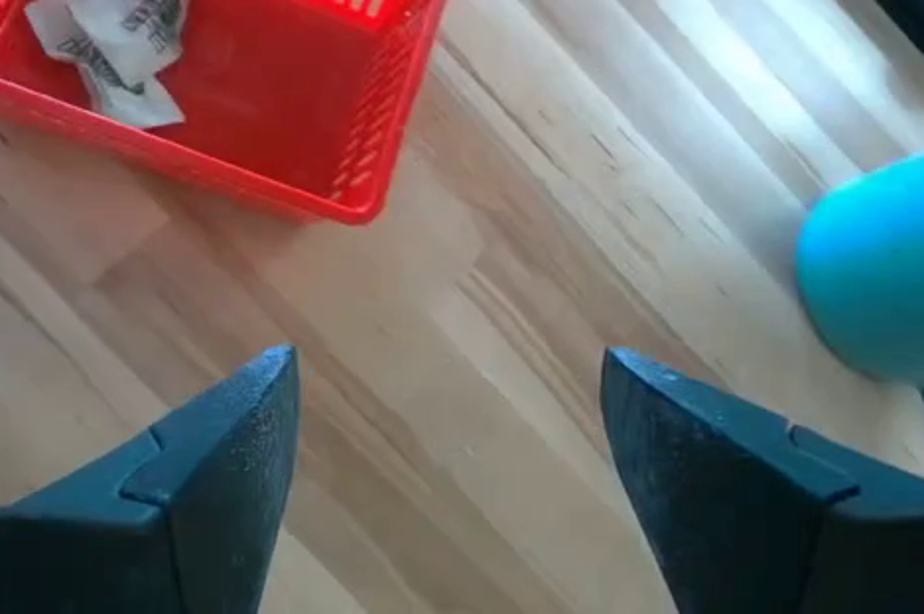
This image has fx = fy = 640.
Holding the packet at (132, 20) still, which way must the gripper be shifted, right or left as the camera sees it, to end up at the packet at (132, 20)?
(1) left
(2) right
1
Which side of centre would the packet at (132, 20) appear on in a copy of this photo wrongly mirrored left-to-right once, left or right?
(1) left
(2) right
2
